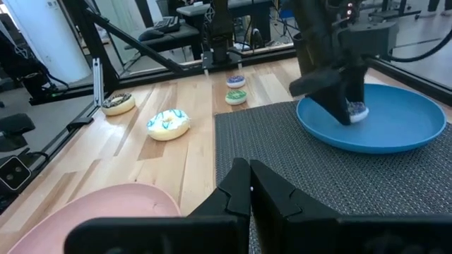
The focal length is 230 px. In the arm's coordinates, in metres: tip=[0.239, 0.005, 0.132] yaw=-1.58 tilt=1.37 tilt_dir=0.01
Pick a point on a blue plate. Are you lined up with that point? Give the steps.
Blue plate: at (404, 123)
Going straight down, the gripper lands: below the picture
Error right in the picture ≈ 0.250 m
Error up in the picture ≈ 0.224 m
Picture right, in the arm's axes = (cos(yaw), sin(yaw)) = (cos(-1.58), sin(-1.58)) = (-0.009, -1.000)
Picture up, in the arm's axes = (-sin(yaw), cos(yaw)) = (1.000, -0.009)
Move = error right × picture right + error up × picture up = 0.250 × (-0.009, -1.000) + 0.224 × (1.000, -0.009) = (0.222, -0.252) m
New position = tip + move = (0.239, 0.005) + (0.222, -0.252) = (0.461, -0.247) m
Distance to move = √(0.222² + (-0.252)²) = 0.336 m
Lined up (within 0.02 m)? 0.336 ≥ 0.02, so no
